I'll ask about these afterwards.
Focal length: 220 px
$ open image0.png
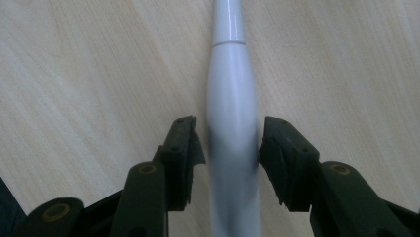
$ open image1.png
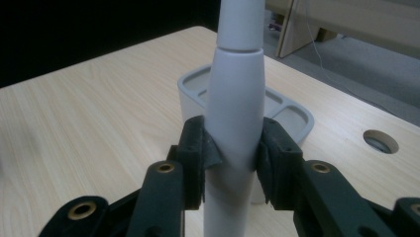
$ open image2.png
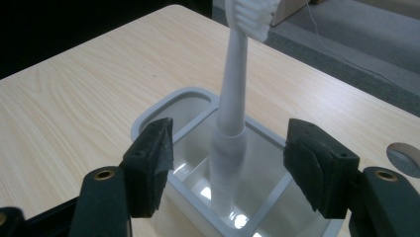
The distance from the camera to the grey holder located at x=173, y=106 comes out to 18.9 cm.
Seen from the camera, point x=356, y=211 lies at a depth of 6.6 cm.
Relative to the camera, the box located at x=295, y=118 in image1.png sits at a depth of 22.8 cm.
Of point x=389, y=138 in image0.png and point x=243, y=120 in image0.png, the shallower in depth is point x=243, y=120 in image0.png.
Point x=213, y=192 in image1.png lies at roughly 10.5 cm from the camera.
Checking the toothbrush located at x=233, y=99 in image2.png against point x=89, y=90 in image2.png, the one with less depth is the toothbrush located at x=233, y=99 in image2.png.
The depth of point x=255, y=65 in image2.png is 38.0 cm.
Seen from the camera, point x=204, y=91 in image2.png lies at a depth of 18.6 cm.
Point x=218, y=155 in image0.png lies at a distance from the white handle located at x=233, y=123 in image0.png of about 1.8 cm.
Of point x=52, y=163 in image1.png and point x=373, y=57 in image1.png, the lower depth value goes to point x=52, y=163 in image1.png.
